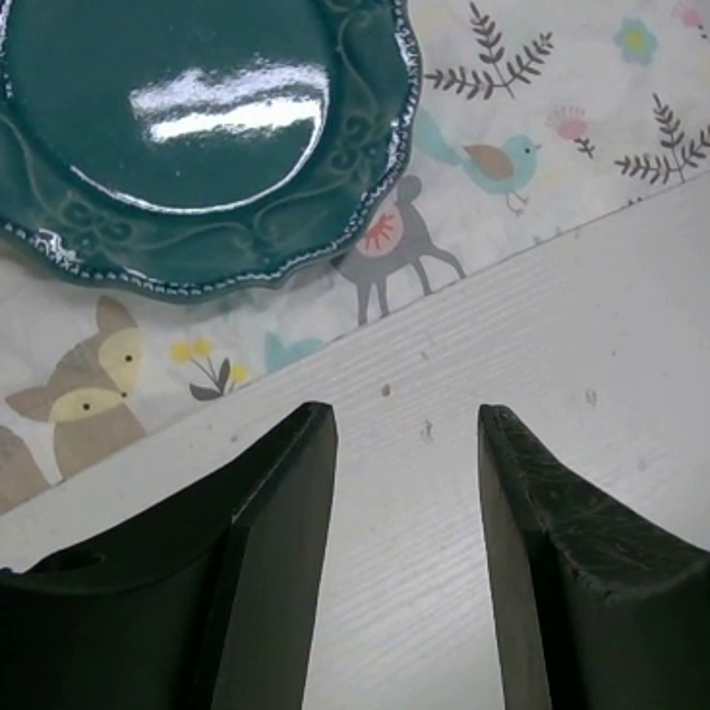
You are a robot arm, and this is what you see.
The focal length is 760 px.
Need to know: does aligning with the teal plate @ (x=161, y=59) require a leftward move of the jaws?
Yep.
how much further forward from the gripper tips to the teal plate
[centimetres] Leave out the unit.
20.6
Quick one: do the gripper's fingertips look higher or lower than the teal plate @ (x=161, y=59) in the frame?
Lower.
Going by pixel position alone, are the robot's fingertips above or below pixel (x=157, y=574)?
Above.
